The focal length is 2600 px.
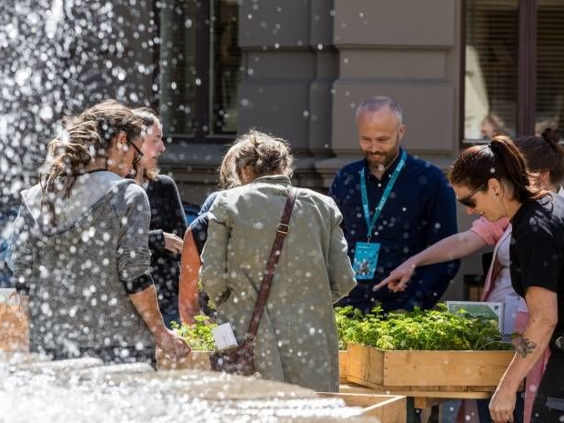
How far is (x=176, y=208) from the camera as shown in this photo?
46.1 ft

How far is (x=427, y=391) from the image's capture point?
11.2 meters

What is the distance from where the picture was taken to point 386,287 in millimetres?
13627

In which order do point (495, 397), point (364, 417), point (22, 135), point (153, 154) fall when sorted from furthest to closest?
1. point (22, 135)
2. point (153, 154)
3. point (495, 397)
4. point (364, 417)

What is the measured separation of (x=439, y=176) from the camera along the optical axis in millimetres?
13806

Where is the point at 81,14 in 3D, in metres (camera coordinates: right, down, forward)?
(-1.76, -1.73, 22.77)

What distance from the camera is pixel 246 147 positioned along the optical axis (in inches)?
440

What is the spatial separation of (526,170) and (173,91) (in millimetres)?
12633

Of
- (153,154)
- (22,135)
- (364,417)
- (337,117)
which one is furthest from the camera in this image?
(22,135)

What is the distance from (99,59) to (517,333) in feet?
37.7

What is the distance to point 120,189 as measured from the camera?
10215 millimetres

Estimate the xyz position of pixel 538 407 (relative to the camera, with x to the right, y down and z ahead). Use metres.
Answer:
(0.98, 0.75, 9.90)

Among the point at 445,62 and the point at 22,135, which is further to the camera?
the point at 22,135

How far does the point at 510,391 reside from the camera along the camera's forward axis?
9.97 metres

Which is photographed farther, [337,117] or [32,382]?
[337,117]

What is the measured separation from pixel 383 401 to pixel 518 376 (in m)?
1.19

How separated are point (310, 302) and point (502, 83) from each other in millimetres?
10411

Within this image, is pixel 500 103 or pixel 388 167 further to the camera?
pixel 500 103

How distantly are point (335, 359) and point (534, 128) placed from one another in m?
10.2

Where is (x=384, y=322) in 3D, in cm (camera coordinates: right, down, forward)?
(46, 50, 1169)

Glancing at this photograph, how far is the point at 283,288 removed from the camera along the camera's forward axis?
1074 centimetres

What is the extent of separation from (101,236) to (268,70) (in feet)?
34.7

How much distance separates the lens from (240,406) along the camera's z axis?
25.0 ft
